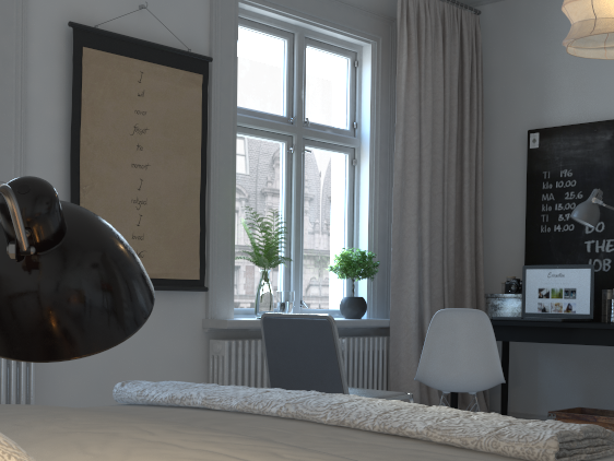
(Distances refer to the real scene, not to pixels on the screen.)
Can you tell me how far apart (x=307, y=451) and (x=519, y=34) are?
4.89 meters

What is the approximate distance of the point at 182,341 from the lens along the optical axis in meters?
4.65

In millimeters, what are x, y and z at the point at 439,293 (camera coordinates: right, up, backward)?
(783, -371, -5696)

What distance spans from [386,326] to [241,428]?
339 cm

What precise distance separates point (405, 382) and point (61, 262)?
16.2 ft

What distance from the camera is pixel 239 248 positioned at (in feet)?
16.7

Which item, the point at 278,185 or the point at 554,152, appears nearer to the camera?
the point at 278,185

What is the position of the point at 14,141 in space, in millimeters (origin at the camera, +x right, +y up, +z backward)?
(-1197, 361, -4041)

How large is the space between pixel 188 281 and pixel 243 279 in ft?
1.71

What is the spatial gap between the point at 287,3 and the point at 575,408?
2676mm

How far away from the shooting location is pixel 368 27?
18.7 feet

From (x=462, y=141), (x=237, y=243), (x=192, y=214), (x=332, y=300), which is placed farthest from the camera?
(x=462, y=141)

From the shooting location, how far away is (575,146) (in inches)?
225

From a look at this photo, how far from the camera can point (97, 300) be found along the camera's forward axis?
2.37 feet

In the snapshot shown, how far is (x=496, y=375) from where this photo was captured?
15.6 feet

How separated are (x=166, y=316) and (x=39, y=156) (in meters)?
0.96

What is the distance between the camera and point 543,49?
5.98 metres

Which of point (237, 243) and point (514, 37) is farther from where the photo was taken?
point (514, 37)

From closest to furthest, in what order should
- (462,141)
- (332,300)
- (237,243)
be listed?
(237,243)
(332,300)
(462,141)

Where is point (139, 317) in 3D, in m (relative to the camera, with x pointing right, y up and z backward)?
(-0.13, -0.07, -0.76)

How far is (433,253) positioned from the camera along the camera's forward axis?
225 inches

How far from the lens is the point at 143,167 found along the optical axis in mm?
4481

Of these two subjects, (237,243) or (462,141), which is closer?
(237,243)
